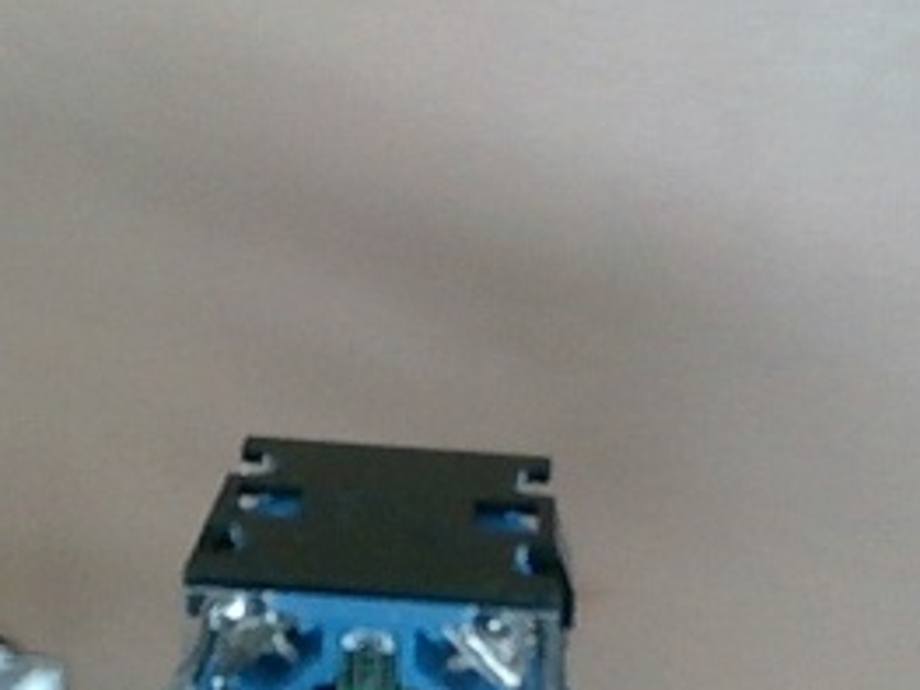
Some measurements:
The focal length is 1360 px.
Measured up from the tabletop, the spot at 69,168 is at 0.0 cm.
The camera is 41.6 cm above the tabletop.
